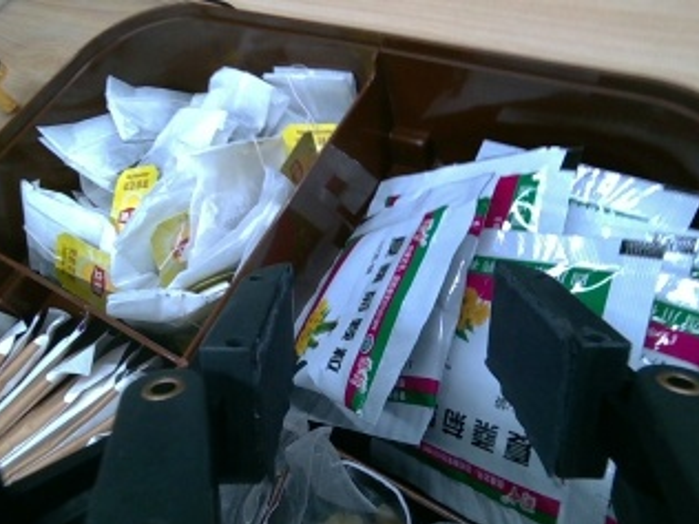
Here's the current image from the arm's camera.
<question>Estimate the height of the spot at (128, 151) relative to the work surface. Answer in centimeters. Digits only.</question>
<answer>4.1</answer>
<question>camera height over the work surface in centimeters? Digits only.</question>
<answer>17.0</answer>
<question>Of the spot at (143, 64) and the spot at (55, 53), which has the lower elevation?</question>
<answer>spot at (55, 53)</answer>
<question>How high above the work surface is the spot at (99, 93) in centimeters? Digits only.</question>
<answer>4.7</answer>
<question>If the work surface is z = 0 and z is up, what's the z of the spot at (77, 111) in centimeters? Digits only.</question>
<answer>4.8</answer>
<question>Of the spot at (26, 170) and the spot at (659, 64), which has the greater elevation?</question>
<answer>spot at (26, 170)</answer>
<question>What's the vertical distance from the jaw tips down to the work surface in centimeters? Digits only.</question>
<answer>6.9</answer>
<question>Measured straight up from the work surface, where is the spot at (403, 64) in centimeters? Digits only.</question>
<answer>5.3</answer>
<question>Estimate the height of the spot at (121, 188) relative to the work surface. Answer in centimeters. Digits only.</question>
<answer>4.2</answer>
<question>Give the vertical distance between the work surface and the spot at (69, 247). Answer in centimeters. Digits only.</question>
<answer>4.4</answer>
